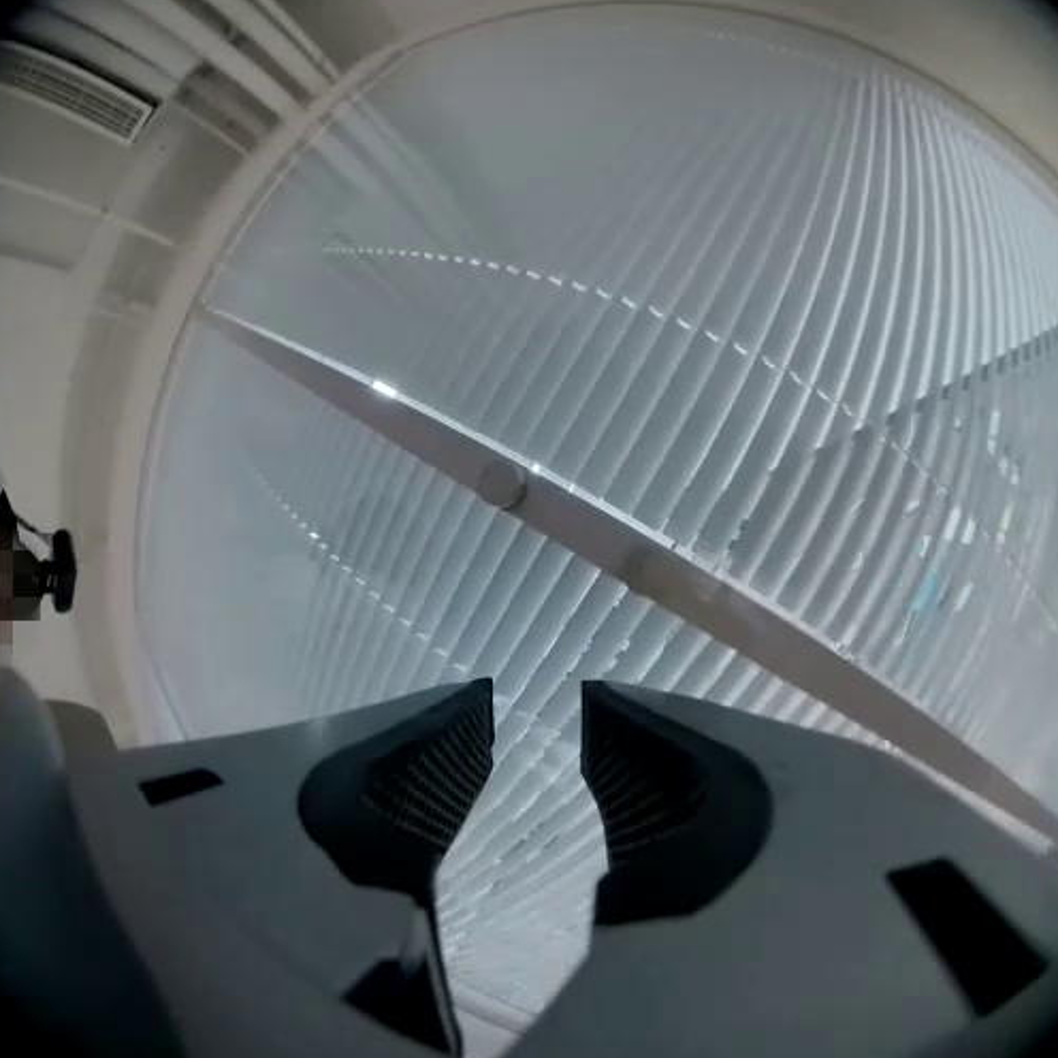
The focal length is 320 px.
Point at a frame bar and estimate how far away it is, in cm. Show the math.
Location: (653, 562)
Edges: (630, 590), (659, 542)
Apparent size = √((659 − 630)² + (590 − 542)²) = 56 px
Real size ≈ 3.6 cm
Depth = focal length × real size / apparent size = 320 × 3.6 / 56 = 20.6 cm
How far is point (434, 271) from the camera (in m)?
0.25
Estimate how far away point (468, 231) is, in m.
0.24
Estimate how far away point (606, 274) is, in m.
0.20
